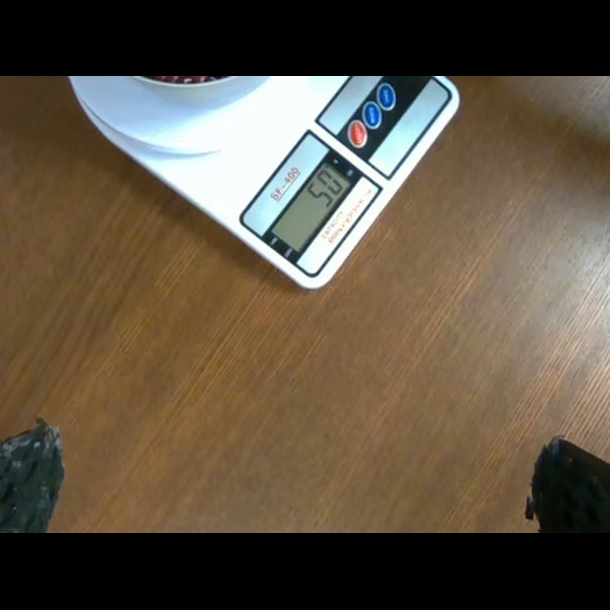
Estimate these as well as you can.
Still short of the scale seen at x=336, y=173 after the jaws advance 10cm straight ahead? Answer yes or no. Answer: yes
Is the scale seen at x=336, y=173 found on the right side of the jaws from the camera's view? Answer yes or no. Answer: yes
